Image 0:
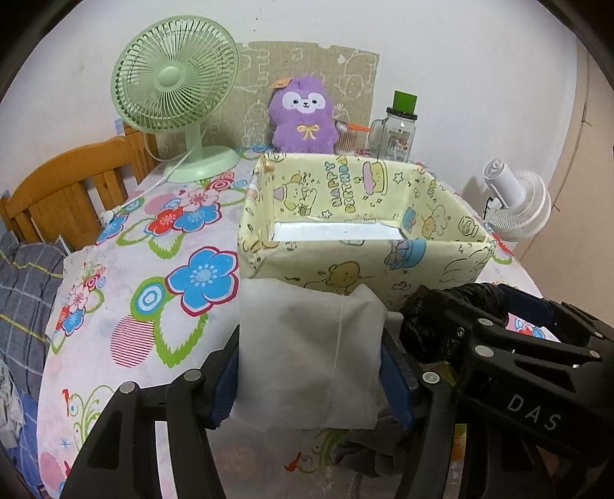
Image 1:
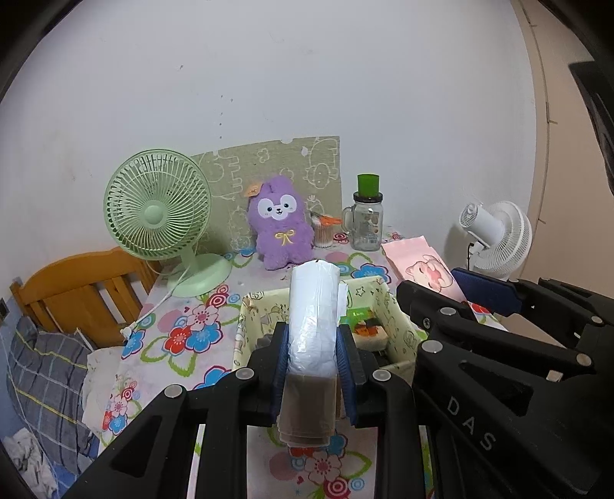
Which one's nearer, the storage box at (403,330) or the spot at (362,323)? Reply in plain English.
Of the storage box at (403,330) and the spot at (362,323), the one in front from the camera's view is the storage box at (403,330).
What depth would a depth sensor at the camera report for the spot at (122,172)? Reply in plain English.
The spot at (122,172) appears at a camera distance of 283 mm.
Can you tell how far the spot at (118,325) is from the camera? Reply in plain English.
The photo places the spot at (118,325) at a depth of 646 mm.
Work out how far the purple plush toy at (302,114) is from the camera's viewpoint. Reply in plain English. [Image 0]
Looking through the camera, the purple plush toy at (302,114) is about 400 mm away.
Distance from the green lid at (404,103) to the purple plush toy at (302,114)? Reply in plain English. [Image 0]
From the purple plush toy at (302,114) to the green lid at (404,103) it is 221 mm.
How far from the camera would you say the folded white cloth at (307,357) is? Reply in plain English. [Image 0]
The range from the camera to the folded white cloth at (307,357) is 95 mm.
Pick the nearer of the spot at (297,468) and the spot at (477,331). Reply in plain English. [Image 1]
Between the spot at (297,468) and the spot at (477,331), the one more in the foreground is the spot at (477,331).
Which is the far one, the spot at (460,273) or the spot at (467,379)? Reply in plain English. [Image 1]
As for the spot at (460,273) and the spot at (467,379), the farther away is the spot at (460,273).
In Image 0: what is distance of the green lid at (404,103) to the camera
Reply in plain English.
The camera is separated from the green lid at (404,103) by 382 mm.
